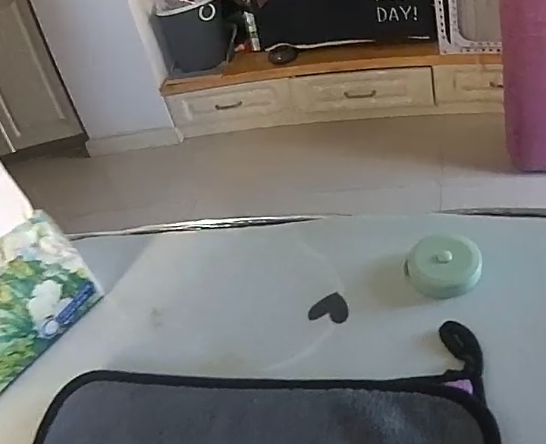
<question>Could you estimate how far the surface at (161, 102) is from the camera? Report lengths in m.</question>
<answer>2.09</answer>
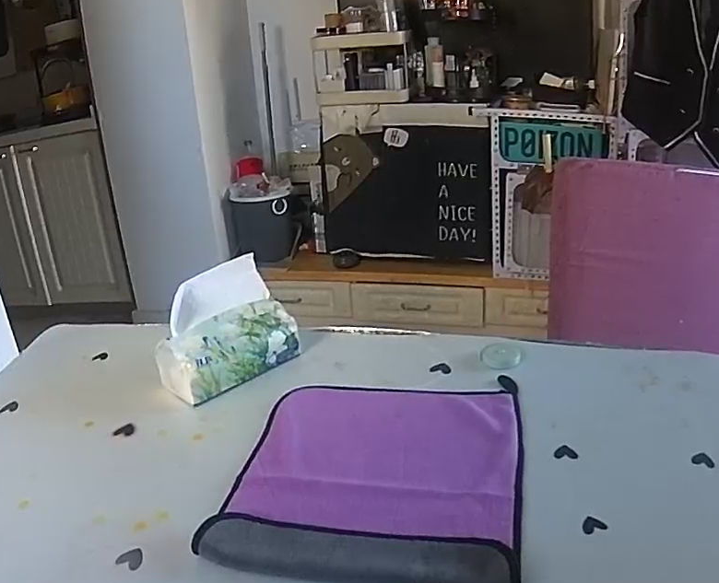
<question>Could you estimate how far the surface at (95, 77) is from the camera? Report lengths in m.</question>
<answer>2.35</answer>
